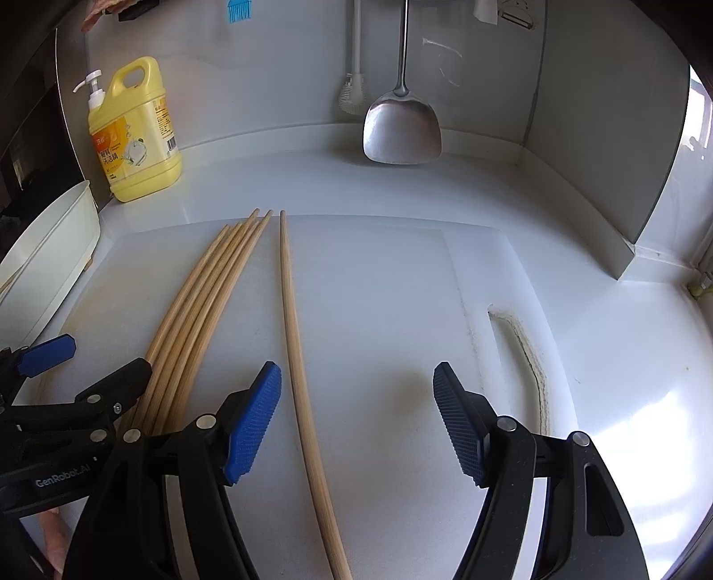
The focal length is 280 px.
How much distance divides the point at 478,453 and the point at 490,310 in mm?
106

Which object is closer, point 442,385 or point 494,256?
point 442,385

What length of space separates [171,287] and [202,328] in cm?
5.8

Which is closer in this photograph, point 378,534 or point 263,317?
point 378,534

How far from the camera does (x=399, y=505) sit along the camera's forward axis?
0.292 ft

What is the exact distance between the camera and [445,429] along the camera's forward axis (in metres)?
0.11

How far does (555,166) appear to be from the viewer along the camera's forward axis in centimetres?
27.2

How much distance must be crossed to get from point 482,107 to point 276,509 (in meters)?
0.49

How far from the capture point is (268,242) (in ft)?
0.62

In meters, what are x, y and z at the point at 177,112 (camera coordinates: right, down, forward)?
(-0.282, -0.299, 0.276)

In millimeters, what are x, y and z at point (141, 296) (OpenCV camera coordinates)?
(-163, -6, 158)

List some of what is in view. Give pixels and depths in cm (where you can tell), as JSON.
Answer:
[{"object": "low wall", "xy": [624, 179]}, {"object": "brush", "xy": [354, 96], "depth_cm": 28.7}, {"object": "metal spatula", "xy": [401, 130], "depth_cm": 26.8}]

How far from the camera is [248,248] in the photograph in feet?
0.59

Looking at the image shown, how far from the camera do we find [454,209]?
0.790 ft

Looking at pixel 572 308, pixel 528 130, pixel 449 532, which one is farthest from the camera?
pixel 528 130

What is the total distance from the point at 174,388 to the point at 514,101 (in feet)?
1.70

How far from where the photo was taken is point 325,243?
0.19m

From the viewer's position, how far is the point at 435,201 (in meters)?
0.25
